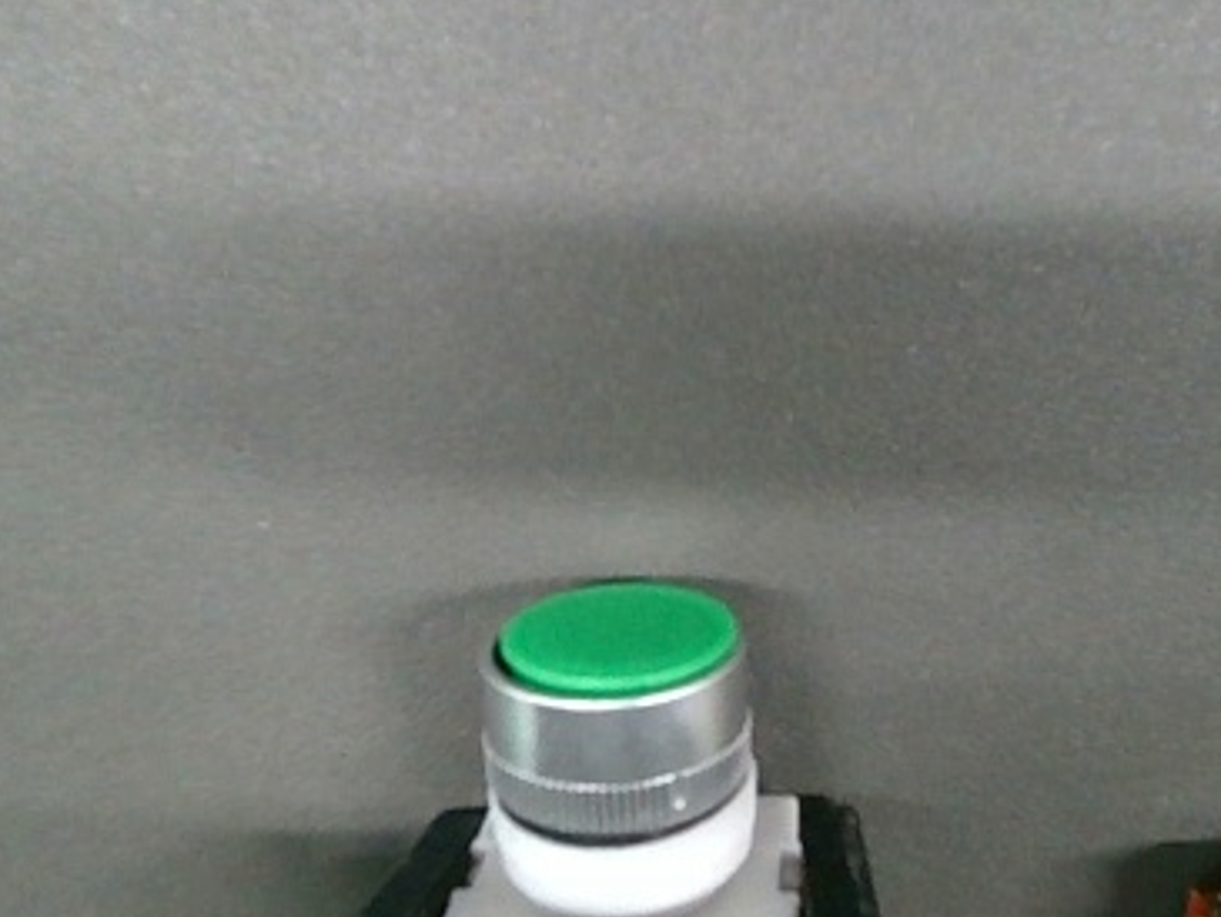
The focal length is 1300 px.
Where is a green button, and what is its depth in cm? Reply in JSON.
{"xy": [613, 640], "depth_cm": 13.6}
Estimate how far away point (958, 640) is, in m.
0.154
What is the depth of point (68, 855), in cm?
15.4
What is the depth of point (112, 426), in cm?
14.1
